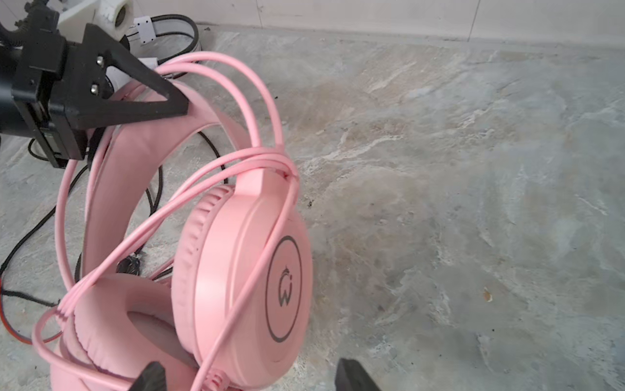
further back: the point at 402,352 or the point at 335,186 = the point at 335,186
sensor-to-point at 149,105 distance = 21.1 cm
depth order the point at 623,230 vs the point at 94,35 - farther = the point at 623,230
